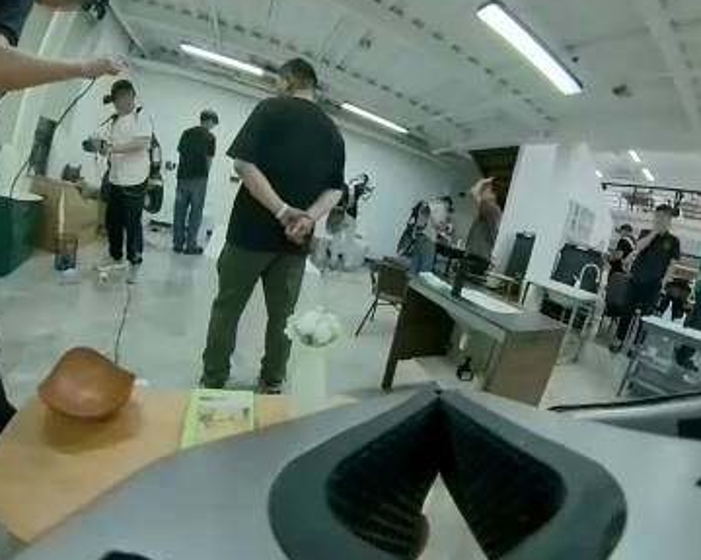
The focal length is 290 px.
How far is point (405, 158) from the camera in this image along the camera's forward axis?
5018 millimetres

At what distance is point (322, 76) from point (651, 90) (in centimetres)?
388.6

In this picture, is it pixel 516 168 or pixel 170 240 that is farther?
pixel 170 240

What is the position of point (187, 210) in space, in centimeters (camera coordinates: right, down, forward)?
(-215.4, -85.0, 375.4)

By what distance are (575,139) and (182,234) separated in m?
5.102

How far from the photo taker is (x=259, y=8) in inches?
97.51

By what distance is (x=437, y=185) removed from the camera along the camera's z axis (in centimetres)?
516.0

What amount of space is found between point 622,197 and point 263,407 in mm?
6313

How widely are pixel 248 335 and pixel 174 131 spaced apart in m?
4.119

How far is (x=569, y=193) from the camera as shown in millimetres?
2734

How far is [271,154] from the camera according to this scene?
3.761ft

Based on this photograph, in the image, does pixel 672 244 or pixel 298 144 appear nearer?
pixel 298 144

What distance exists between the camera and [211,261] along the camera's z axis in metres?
1.844

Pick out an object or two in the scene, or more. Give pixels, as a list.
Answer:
- table (57,467)

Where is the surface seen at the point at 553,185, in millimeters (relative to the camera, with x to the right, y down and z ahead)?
(2421, -1143, 2869)

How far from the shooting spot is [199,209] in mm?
3727

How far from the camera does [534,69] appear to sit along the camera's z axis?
2.070m
